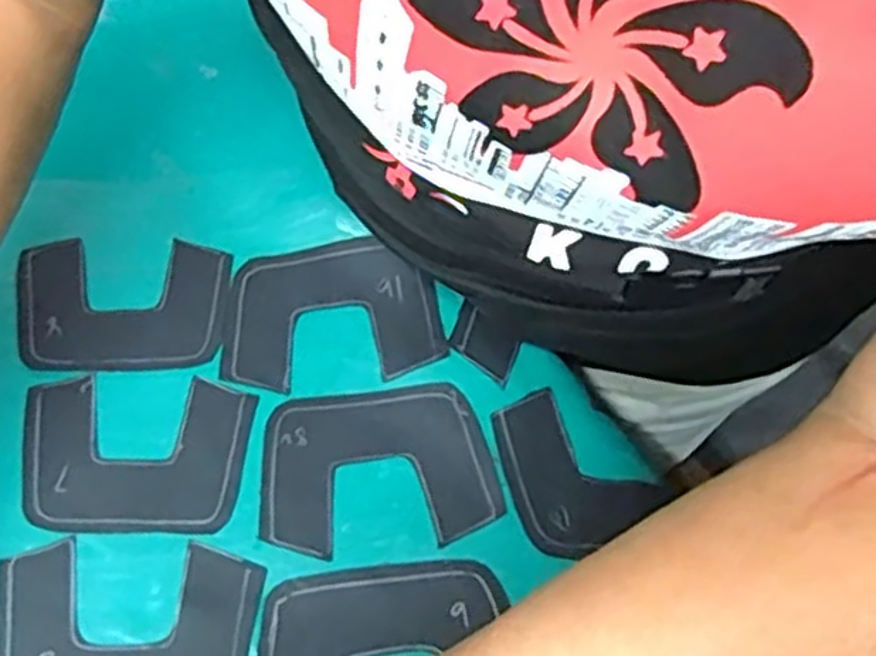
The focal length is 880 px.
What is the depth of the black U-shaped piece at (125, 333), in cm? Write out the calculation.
Opposite edges: (16, 305), (222, 307)
Actual size ~ 10.4 cm
Size in the image = sqrt((222 - 16)**2 + (307 - 305)**2) = 206 px
Depth = focal length * actual size / size in the image = 880 * 10.4 / 206 = 44.4 cm
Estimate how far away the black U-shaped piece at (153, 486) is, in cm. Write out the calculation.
Opposite edges: (22, 455), (245, 455)
Actual size ~ 10.1 cm
Size in the image = 245 - 22 = 223 px
Depth = focal length * actual size / size in the image = 880 * 10.1 / 223 = 39.9 cm
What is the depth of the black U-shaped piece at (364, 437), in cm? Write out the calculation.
Opposite edges: (261, 492), (494, 466)
Actual size ~ 10.7 cm
Size in the image = sqrt((494 - 261)**2 + (492 - 466)**2) = 234 px
Depth = focal length * actual size / size in the image = 880 * 10.7 / 234 = 40.2 cm
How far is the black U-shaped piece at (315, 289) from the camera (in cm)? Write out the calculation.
Opposite edges: (222, 364), (445, 334)
Actual size ~ 11.2 cm
Size in the image = sqrt((445 - 222)**2 + (364 - 334)**2) = 225 px
Depth = focal length * actual size / size in the image = 880 * 11.2 / 225 = 43.8 cm
